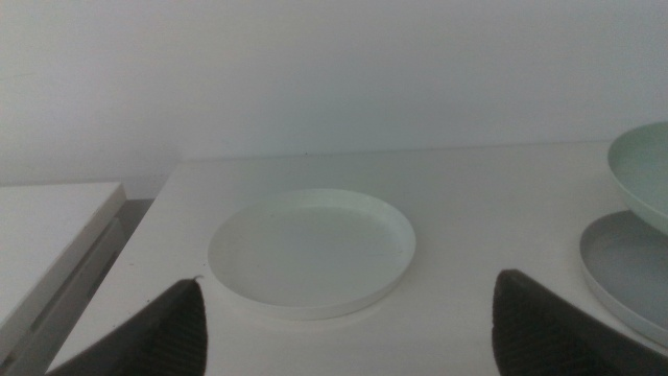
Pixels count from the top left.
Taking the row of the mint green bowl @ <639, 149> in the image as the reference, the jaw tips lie below it.
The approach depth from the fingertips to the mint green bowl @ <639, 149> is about 29.8 cm.
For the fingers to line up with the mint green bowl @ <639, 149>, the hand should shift 26.6 cm to the right.
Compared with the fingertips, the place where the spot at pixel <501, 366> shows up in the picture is lower.
